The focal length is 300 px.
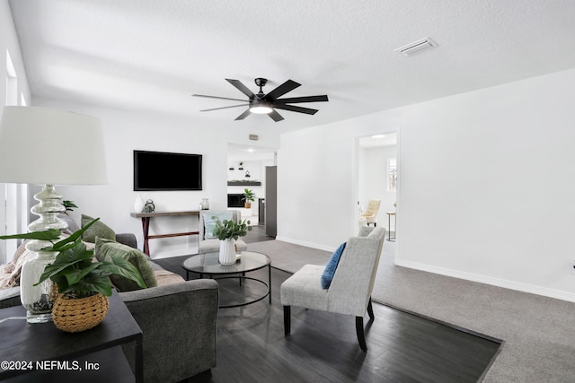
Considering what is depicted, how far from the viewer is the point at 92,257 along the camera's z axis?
117 centimetres

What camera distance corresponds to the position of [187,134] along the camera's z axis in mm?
5711

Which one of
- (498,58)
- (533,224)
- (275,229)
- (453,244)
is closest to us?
(498,58)

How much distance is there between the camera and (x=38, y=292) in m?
1.16

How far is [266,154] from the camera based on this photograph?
36.3 feet

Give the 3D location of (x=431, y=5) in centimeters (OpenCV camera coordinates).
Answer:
(103, -133, 215)

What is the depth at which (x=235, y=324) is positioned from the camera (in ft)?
8.97

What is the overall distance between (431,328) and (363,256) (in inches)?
42.1

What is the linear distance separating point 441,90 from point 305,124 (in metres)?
2.60

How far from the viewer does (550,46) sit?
276 cm

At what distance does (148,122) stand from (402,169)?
14.3 ft

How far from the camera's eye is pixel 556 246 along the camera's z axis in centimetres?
340

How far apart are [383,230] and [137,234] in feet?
14.0

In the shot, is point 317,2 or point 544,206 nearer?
point 317,2

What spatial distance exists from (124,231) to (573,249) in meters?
6.11

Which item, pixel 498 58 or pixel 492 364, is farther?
pixel 498 58

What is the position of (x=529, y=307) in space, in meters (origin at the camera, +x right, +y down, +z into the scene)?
(2.53, 1.21, 3.13)

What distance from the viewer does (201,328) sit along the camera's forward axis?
1848 millimetres

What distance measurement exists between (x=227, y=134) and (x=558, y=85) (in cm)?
513

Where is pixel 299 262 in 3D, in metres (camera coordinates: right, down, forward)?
(0.20, 1.16, 4.91)

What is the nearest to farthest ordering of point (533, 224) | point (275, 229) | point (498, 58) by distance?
point (498, 58) < point (533, 224) < point (275, 229)

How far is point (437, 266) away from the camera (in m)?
4.34
